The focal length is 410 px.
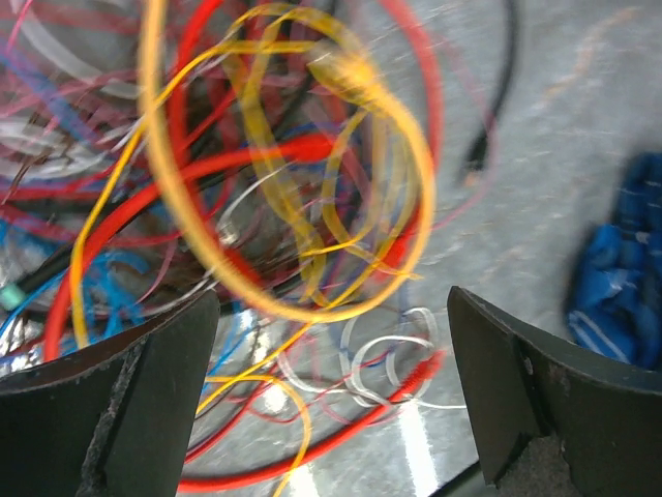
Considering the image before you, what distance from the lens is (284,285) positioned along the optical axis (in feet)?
0.734

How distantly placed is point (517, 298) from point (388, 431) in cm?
15.4

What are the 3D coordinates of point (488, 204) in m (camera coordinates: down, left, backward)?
(-0.035, -0.118, -0.313)

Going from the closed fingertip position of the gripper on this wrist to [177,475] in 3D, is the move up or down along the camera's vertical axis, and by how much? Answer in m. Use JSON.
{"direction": "down", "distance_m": 0.044}

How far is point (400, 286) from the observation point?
0.912ft

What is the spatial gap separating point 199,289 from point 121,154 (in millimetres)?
74

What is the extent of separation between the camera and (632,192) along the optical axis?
391 mm

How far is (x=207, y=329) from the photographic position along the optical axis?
137 mm

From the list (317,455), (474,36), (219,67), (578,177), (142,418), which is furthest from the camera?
(578,177)

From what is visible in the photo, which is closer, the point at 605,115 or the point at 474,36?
the point at 474,36

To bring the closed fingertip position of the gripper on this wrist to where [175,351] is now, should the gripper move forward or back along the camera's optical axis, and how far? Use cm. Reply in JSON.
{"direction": "back", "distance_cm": 4.0}

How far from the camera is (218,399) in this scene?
224 mm

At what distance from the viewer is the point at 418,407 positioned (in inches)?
11.66

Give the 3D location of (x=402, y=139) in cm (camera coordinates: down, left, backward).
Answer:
(-7.3, -4.4, -26.9)

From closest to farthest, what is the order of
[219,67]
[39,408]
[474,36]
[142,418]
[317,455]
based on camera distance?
[39,408] < [142,418] < [219,67] < [317,455] < [474,36]

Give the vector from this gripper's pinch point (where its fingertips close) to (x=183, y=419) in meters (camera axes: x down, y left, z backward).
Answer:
(0.030, 0.042, 0.034)

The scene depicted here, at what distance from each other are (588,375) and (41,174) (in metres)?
0.203

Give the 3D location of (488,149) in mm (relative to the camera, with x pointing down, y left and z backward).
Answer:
(-76, -115, -307)

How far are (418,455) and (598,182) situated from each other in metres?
0.297

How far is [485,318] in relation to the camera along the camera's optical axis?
0.112 metres

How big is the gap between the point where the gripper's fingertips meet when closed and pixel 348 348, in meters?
0.121

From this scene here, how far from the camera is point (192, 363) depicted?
123mm

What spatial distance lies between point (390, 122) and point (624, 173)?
287 millimetres

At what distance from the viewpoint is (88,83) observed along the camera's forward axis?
0.586 ft

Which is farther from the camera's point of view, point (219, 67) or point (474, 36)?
point (474, 36)

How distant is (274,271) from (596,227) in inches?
12.82

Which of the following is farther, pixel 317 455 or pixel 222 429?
pixel 317 455
